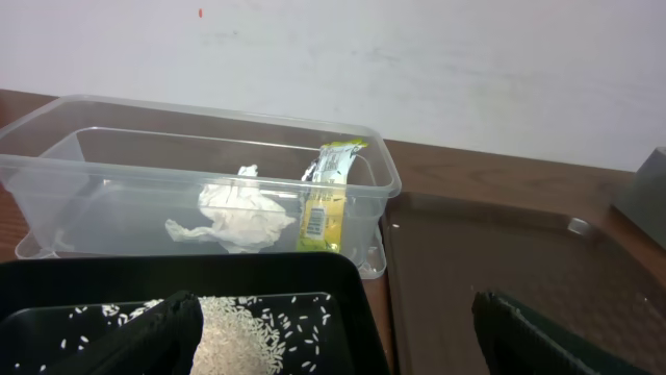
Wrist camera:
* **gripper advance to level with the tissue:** 0.175 meters
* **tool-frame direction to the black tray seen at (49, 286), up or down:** Down
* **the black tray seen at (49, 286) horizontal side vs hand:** Left
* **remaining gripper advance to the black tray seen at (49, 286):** 0.120 meters
